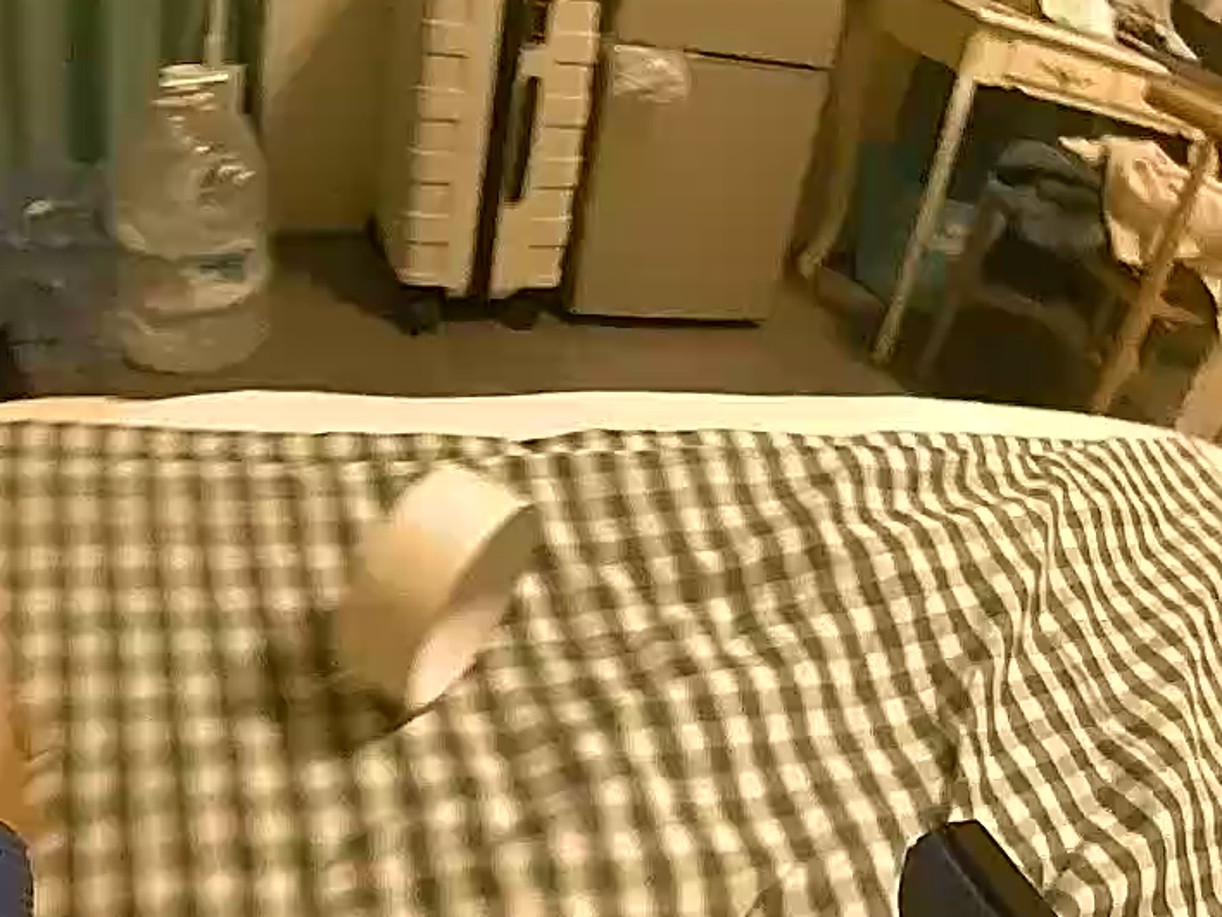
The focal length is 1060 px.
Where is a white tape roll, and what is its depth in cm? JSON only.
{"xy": [437, 581], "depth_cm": 32.6}
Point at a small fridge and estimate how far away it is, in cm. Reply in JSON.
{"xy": [722, 102], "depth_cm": 156.4}
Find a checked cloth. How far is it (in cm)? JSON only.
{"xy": [679, 897], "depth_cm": 31.7}
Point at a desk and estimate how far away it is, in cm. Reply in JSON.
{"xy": [1058, 50], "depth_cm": 147.8}
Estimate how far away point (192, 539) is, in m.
0.400
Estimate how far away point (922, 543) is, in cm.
42.1
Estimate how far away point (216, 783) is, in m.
0.330
